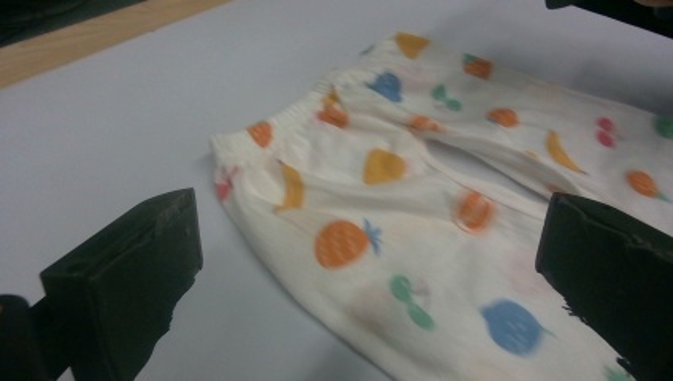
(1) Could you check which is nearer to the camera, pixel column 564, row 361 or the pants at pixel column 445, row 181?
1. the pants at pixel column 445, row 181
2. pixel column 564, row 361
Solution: 2
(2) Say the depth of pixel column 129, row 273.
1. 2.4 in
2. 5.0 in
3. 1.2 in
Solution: 1
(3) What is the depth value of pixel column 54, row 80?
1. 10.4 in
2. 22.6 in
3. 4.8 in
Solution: 1
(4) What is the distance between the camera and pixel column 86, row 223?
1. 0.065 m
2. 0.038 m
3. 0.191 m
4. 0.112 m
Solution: 3
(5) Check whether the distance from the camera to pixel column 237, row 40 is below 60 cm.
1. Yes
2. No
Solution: 1
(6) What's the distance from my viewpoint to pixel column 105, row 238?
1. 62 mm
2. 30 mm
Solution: 1
